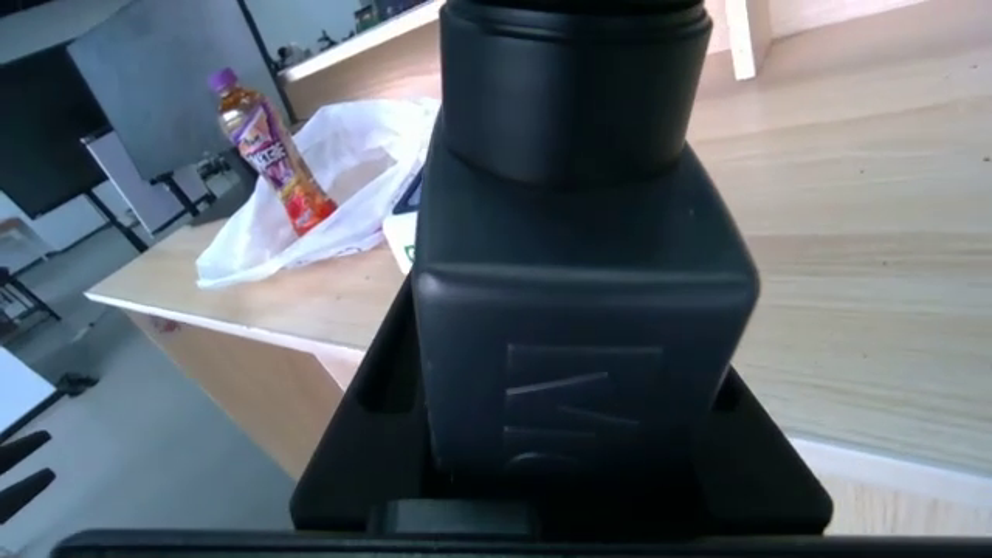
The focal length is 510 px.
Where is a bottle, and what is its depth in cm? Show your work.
Position in the image: (253, 124)
Edge pixels: (249, 161), (289, 132)
Size in pixels = sqrt((289 - 249)^2 + (161 - 132)^2) = 49 px
True size ≈ 5.8 cm
Distance from the camera = focal length * true size / size in pixels = 510 * 5.8 / 49 = 60.4 cm
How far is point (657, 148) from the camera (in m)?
0.06
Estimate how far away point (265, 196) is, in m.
0.66
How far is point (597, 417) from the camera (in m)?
0.07
